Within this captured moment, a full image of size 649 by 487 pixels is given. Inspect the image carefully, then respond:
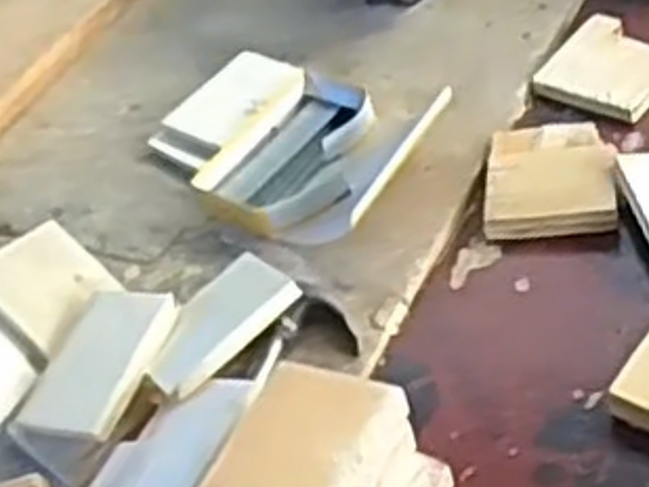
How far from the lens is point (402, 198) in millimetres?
814

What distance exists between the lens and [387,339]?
0.742 m

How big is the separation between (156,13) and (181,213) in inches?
8.87

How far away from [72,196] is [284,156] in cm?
14.7

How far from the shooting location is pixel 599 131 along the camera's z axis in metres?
0.830

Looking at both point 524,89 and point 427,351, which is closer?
point 427,351

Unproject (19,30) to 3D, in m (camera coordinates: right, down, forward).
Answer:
(-0.222, -0.161, 0.985)

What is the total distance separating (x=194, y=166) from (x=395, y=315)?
191 mm

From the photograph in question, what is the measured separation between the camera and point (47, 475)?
72.9 cm

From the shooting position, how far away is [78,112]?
0.949m

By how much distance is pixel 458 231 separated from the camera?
0.786m

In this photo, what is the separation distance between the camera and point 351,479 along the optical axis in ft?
1.914

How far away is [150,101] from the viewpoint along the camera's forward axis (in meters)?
0.948

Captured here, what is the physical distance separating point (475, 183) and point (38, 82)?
346 millimetres

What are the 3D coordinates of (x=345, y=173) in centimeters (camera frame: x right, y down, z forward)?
(1.5, -4.6, 81.8)

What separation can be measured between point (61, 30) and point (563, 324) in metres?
0.479

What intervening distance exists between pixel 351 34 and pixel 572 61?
18.0cm

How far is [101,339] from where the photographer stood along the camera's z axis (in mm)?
743

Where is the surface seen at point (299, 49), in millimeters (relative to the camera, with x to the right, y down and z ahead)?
(-17, -147, 948)
